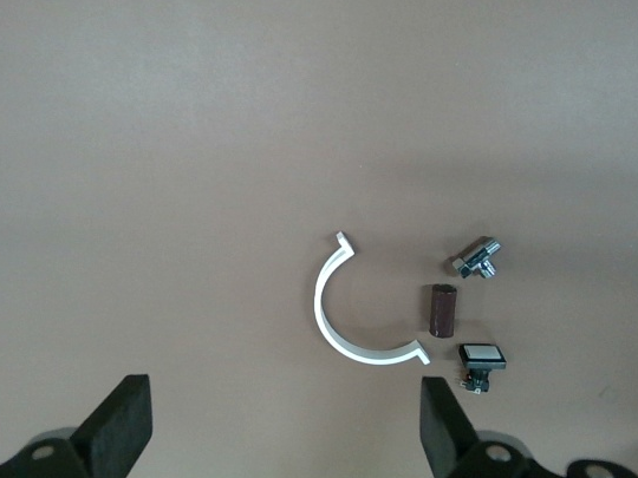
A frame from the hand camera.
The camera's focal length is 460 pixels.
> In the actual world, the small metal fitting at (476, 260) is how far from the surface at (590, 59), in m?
0.255 m
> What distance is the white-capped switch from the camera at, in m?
0.568 m
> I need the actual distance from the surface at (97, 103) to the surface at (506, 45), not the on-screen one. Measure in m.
0.470 m
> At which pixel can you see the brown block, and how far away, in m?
(443, 309), 0.558 m
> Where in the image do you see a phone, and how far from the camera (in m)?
phone not found
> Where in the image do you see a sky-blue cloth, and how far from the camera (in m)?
not found
